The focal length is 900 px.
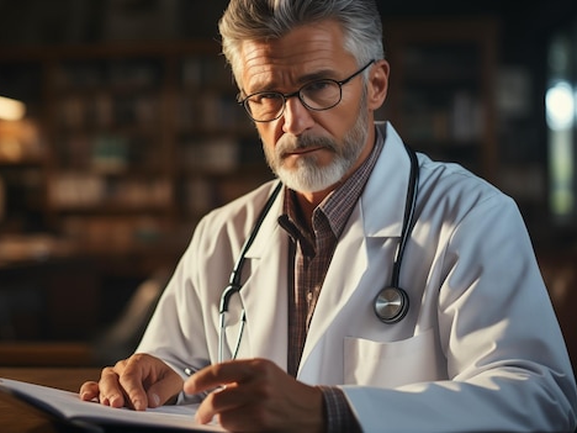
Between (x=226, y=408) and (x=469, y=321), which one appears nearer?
(x=226, y=408)

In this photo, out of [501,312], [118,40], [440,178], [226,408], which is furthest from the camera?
[118,40]

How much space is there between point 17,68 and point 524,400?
277 inches

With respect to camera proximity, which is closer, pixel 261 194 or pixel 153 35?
pixel 261 194

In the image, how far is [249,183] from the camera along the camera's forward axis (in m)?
7.28

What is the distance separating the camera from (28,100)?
462 centimetres

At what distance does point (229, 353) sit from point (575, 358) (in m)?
1.37

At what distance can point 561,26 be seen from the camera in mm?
8210

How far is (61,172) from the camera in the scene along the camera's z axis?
7.39 metres

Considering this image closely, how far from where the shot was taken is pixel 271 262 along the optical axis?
1.58 meters

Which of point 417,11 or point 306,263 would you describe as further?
point 417,11

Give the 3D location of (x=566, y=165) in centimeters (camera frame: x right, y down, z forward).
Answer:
(255, -46, 827)

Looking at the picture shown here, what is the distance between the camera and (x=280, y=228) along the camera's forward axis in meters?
1.61

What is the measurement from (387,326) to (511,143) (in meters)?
6.28

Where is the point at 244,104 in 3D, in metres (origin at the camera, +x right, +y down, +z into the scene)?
(-0.08, -0.20, 1.58)

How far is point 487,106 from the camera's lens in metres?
6.86

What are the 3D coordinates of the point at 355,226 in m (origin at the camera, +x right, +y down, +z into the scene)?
(0.11, 0.02, 1.52)

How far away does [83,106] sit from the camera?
7.39m

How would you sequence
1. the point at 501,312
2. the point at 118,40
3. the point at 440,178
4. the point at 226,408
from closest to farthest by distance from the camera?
the point at 226,408 < the point at 501,312 < the point at 440,178 < the point at 118,40

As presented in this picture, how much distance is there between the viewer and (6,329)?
16.8ft

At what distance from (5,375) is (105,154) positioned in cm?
601

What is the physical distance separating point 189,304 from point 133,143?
5.88 m

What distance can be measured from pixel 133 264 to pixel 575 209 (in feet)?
13.3
